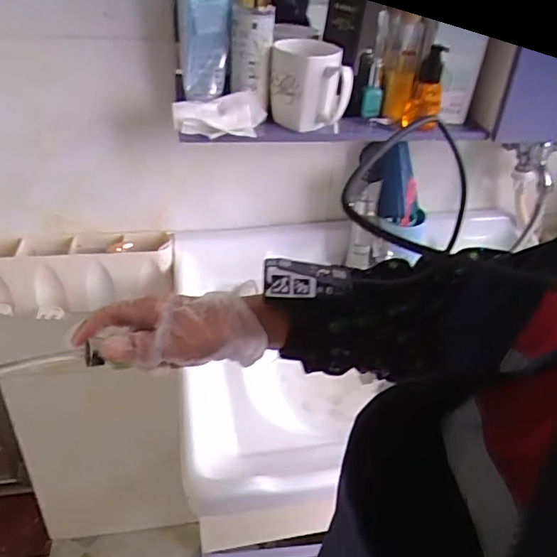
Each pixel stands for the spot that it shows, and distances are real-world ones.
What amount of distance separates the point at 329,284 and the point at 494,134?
0.49 meters

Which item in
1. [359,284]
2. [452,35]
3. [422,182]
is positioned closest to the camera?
[359,284]

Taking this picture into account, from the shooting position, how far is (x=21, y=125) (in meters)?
0.77

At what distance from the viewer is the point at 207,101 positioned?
714 mm

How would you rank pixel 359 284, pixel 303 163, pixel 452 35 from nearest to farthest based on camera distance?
1. pixel 359 284
2. pixel 452 35
3. pixel 303 163

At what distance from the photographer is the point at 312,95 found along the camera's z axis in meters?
0.69

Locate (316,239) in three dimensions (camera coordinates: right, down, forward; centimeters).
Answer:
(6.5, -6.7, 93.4)

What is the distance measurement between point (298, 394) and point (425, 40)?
0.51 meters

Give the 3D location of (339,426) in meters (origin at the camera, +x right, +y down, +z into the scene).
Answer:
(0.087, 0.210, 0.775)

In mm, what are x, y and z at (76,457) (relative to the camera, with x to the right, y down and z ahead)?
(-452, 401, 1223)

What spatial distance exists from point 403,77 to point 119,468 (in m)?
1.02

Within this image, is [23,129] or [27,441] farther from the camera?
[27,441]

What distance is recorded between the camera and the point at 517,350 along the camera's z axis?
0.962 feet

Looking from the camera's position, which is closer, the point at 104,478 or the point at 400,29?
the point at 400,29

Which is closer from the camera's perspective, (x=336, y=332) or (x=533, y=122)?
(x=336, y=332)

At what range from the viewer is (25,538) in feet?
4.33

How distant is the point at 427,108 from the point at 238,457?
51.7 cm

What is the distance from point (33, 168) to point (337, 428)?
1.912 feet

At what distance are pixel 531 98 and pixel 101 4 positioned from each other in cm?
58.9

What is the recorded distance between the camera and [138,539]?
132.2 centimetres

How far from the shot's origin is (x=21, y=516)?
4.434ft

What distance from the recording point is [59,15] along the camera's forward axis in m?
0.82

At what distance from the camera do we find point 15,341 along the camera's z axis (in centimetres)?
90.0
